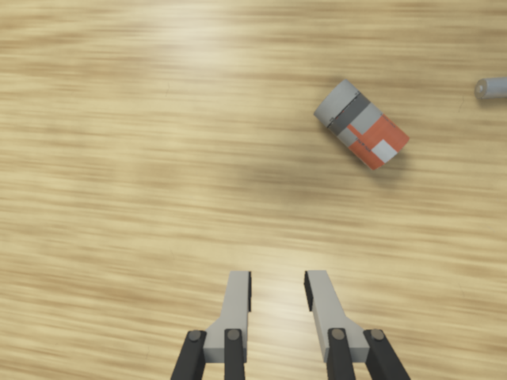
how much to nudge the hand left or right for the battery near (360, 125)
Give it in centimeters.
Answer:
5.9 right
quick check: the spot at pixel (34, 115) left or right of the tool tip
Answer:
left
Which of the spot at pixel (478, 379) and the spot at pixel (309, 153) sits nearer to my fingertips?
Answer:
spot at pixel (309, 153)
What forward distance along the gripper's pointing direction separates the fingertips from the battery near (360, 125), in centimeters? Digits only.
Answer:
7.7
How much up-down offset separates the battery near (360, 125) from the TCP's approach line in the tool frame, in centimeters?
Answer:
6.2 up
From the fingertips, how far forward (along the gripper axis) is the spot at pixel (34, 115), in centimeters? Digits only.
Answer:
14.7
